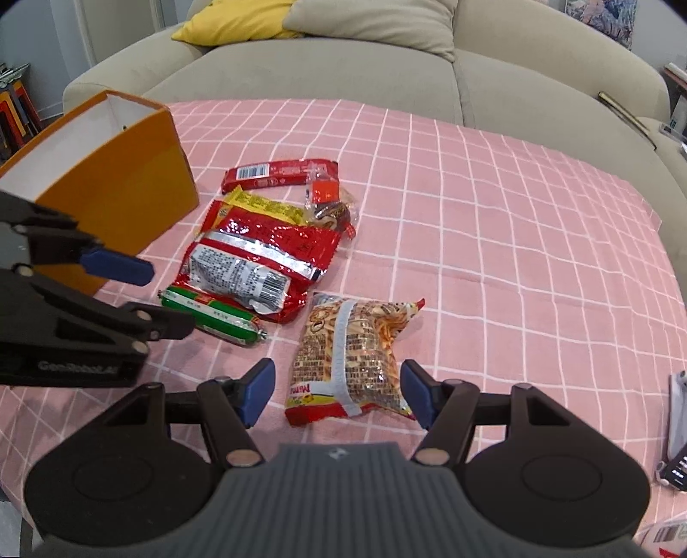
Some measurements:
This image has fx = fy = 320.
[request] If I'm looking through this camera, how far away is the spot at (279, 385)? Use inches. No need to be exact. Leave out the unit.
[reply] 8
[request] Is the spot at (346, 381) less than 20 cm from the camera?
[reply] Yes.
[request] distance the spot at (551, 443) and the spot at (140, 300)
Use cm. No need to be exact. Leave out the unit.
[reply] 28
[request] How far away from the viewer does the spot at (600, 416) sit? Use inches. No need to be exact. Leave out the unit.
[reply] 7
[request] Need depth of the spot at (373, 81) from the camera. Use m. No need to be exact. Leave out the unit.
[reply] 0.49
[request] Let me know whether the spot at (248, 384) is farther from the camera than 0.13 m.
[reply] No.
